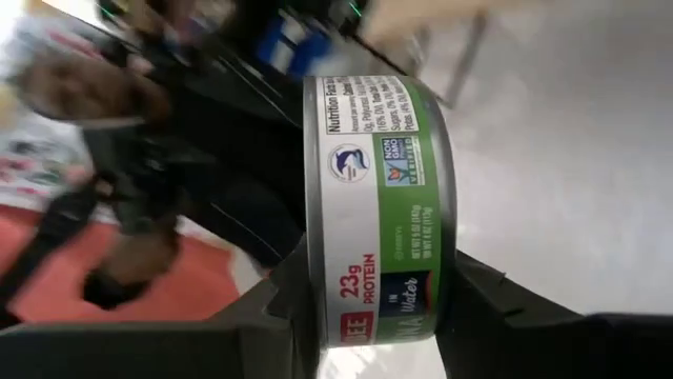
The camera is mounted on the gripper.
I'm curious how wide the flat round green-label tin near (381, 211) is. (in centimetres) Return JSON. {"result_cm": 3.4}
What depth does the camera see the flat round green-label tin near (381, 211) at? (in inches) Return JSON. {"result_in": 2.9}
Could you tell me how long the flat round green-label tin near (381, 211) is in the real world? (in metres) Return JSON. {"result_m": 0.072}
